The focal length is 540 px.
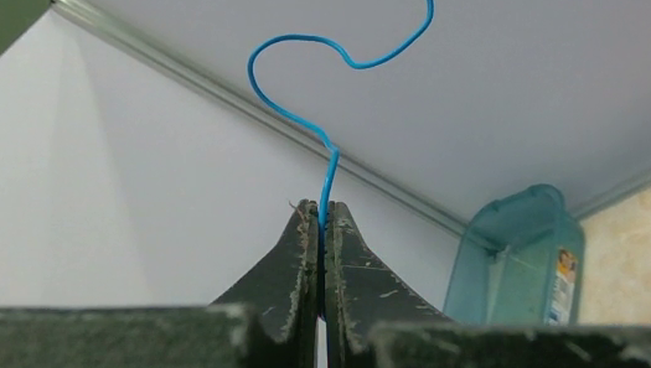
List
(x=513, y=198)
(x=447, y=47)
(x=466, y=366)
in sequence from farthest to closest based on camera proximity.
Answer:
(x=513, y=198) → (x=447, y=47) → (x=466, y=366)

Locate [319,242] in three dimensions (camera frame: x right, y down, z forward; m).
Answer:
(-0.001, 0.012, 0.112)

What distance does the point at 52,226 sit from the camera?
0.743 m

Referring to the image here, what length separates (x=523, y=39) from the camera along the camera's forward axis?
737mm

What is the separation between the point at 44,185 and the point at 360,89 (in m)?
0.503

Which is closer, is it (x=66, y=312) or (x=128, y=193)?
(x=66, y=312)

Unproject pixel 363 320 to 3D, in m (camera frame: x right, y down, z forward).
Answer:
(0.005, 0.018, 0.073)

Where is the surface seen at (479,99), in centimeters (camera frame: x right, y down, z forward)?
(24.3, -13.4, 83.9)

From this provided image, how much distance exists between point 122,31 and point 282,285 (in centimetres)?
93.3

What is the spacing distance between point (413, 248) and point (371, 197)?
12.4 centimetres

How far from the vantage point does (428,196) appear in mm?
1048

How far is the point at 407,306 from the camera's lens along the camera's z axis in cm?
8.0

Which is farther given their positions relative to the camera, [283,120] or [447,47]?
[283,120]

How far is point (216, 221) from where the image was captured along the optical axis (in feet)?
2.827

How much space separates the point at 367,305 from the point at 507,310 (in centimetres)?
94.5

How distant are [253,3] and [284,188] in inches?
12.66

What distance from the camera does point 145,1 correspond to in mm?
865

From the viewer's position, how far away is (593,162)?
0.874 m

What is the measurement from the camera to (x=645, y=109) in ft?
2.529

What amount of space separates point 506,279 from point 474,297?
68 mm

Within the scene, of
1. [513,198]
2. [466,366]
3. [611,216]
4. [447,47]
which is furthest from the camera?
[513,198]

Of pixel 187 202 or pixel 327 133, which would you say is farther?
pixel 327 133

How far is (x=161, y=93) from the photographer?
921 millimetres
